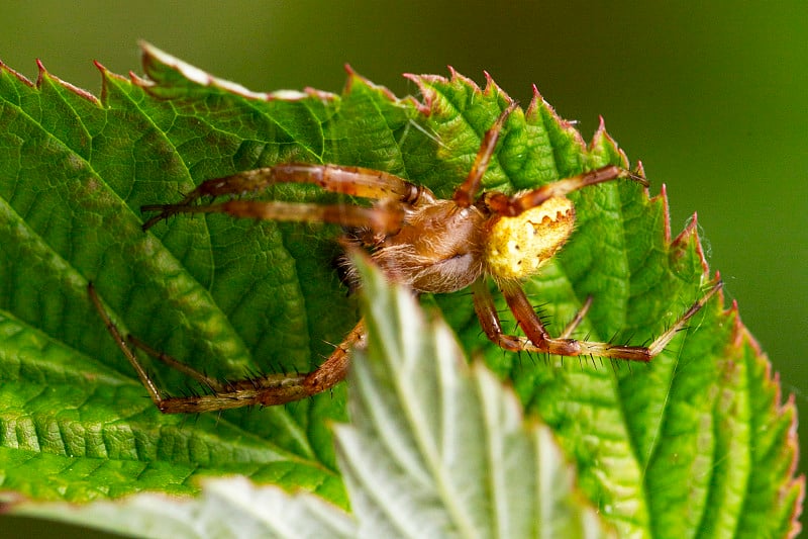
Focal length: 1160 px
Measured from the camera, the spider located at column 407, row 260 is 35 millimeters away.
At full length, the spider located at column 407, row 260 measures close to 18 millimeters.
